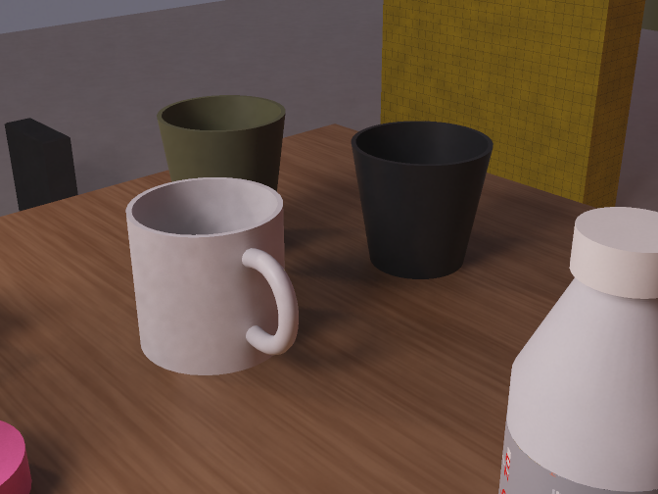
**Please estimate how far the mug located at 211,275 lies from the point at 450,150. I need it in cm. No need to be exact. Leave out the unit.**
22

**Estimate how far from the lens the point at 278,353 is. I need it in cm. No need to be exact. Leave out the unit.**
44

**Work out how far the point at 579,411 is from the camera's viewpoint. I need it in cm. No need to be exact. Leave out the unit.**
23

**Judging from the image, how far is the cup located at 419,197 from the point at 176,107? I need it in cm. No need to be exact. Leave out the unit.**
18

**What's the depth to the cup located at 419,197? I need it in cm. No need to be exact. Leave out the unit.**
52

**I need to know which is nearer the camera, the mug located at 211,275 or the bottle located at 611,370.**
bottle

